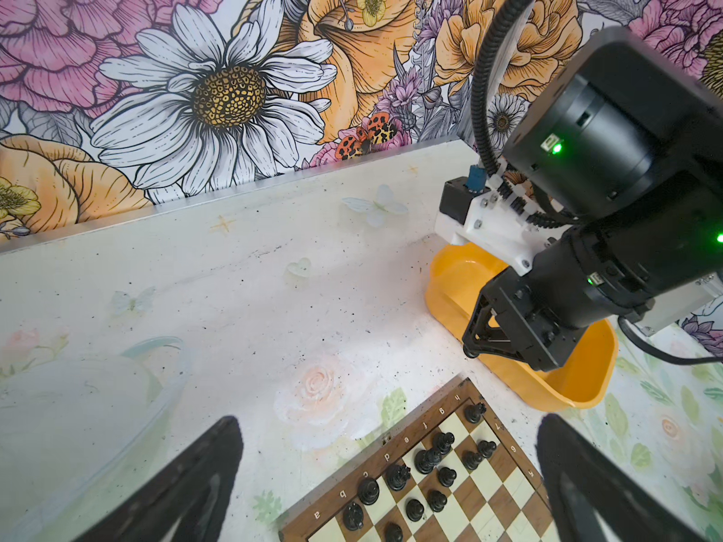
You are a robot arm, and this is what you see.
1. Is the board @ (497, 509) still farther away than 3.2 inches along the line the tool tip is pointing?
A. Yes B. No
A
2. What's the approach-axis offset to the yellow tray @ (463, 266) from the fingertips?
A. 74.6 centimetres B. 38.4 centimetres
B
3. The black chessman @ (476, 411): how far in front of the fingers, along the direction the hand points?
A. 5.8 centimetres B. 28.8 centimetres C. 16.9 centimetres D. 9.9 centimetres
C
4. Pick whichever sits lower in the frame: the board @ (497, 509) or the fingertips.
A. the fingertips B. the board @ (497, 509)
B
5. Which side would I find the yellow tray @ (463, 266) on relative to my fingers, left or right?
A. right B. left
A
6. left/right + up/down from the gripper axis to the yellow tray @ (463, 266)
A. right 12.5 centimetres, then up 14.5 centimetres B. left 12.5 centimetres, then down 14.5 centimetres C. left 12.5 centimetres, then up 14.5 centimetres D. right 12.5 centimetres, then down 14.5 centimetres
D
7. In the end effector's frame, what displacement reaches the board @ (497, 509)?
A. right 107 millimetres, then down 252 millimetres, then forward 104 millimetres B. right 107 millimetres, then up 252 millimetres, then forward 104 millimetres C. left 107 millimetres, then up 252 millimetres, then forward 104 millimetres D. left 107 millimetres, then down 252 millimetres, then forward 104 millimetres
A
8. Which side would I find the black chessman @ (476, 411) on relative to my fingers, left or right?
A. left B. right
B
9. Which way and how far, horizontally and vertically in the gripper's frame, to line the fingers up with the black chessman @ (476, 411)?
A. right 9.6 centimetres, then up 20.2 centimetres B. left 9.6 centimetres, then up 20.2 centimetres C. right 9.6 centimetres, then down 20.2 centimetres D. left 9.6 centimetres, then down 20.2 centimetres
C
